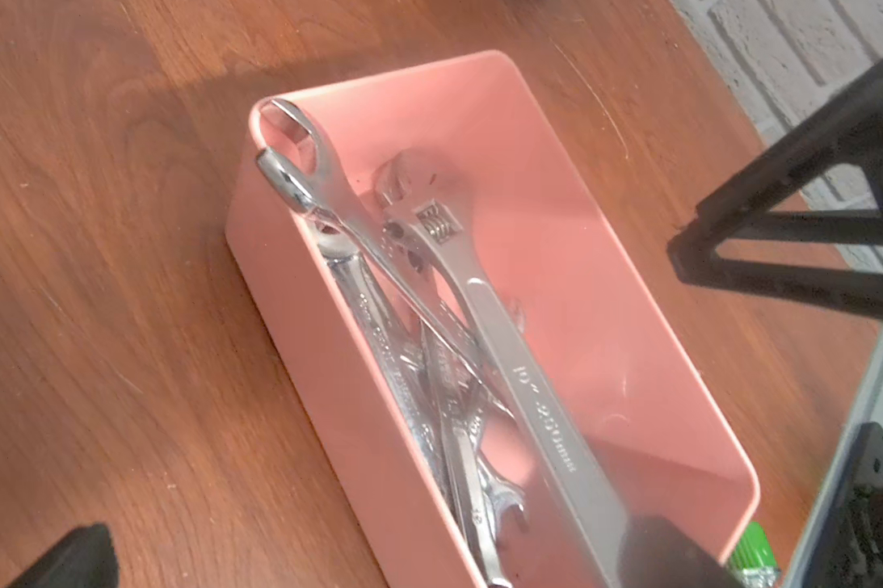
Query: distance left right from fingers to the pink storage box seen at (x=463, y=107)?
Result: Right by 4.7 cm
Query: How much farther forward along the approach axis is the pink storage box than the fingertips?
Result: Around 23.0 cm
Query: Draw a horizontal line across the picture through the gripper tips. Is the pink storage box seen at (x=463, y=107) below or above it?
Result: Above
